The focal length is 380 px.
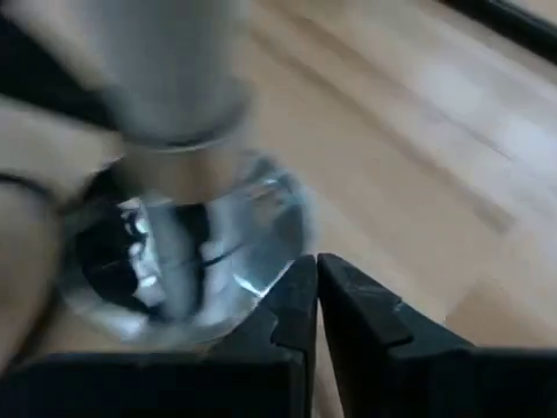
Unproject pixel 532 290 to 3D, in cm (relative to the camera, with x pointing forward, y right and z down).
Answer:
(17.6, 12.0, 3.9)

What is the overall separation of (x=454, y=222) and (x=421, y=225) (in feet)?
0.064

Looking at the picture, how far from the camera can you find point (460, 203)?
0.203 m

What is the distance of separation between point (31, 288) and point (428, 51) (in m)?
0.302

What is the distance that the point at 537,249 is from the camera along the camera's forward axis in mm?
192

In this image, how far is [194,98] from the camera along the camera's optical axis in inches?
3.57

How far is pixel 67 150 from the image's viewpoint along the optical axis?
0.189 metres

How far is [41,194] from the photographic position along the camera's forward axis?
0.565 feet

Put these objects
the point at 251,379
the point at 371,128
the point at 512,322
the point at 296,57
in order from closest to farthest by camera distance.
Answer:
the point at 251,379 < the point at 512,322 < the point at 371,128 < the point at 296,57

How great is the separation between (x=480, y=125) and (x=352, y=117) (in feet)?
0.292

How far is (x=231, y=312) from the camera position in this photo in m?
0.144

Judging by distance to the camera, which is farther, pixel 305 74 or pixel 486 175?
pixel 305 74

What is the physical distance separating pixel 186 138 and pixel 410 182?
0.477 feet

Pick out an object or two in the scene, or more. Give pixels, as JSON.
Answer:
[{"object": "round silvery socket disc", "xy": [189, 261]}]

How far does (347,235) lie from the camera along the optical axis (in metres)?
0.181

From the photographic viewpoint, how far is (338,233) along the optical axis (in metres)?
0.181

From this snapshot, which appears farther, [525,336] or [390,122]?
[390,122]

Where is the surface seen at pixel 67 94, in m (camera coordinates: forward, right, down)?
(0.094, -0.052, -0.028)
